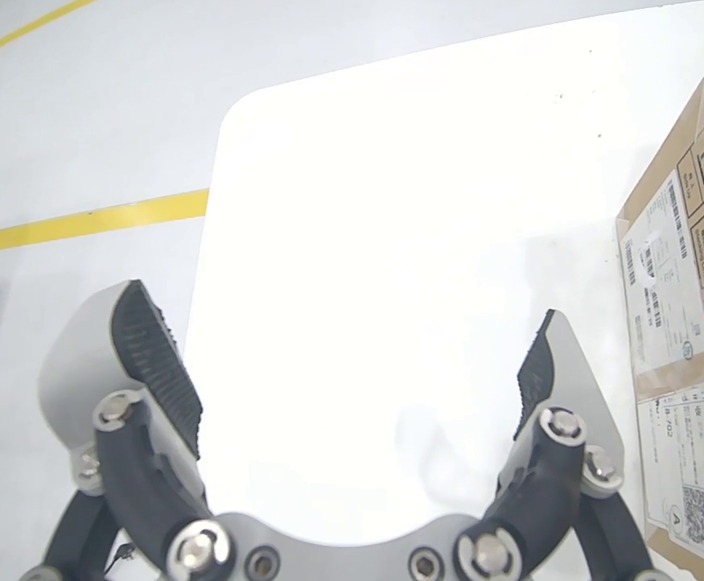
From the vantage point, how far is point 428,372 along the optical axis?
315 millimetres

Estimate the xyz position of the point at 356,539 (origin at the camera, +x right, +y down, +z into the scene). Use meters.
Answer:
(0.003, 0.191, 0.288)

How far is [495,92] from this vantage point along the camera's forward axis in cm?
38.1

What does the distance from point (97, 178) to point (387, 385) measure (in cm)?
167.1

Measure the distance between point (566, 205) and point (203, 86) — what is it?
1577 mm

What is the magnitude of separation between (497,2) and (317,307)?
137.8 cm

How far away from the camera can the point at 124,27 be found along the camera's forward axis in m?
1.806

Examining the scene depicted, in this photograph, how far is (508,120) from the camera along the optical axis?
0.368 m

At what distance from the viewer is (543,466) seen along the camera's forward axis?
0.076 meters

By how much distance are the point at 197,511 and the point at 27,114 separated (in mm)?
2554

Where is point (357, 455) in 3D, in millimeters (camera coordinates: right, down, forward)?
(5, 133, 309)

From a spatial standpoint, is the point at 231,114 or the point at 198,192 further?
the point at 198,192

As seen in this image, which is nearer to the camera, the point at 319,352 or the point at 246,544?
the point at 246,544

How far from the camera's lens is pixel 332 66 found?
1.330 metres

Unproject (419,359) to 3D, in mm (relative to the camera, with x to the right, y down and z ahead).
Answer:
(56, 57, 320)

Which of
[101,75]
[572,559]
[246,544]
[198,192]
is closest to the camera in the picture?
[246,544]

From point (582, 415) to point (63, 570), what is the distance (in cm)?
11.5

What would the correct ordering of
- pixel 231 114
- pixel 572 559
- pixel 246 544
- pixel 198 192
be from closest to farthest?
1. pixel 246 544
2. pixel 572 559
3. pixel 231 114
4. pixel 198 192

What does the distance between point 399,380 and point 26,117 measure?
7.981 feet

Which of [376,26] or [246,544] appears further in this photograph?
[376,26]

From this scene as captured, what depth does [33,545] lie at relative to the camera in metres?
1.030

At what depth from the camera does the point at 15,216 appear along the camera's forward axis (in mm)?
1594

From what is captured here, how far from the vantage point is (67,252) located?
4.645ft
